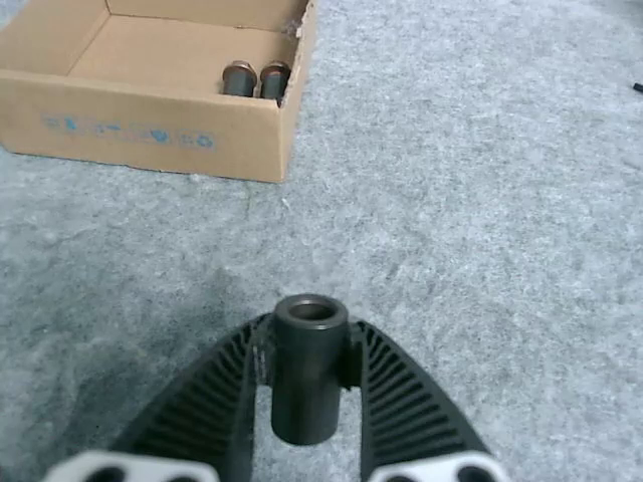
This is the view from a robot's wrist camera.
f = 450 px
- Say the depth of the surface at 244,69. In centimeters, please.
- 26.9 centimeters
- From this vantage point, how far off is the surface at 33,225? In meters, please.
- 0.219 meters
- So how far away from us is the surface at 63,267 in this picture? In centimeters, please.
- 20.7 centimeters
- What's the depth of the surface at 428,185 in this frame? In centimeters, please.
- 25.0 centimeters
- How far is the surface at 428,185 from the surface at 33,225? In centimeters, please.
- 20.1 centimeters
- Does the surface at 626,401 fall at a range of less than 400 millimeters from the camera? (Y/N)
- Y
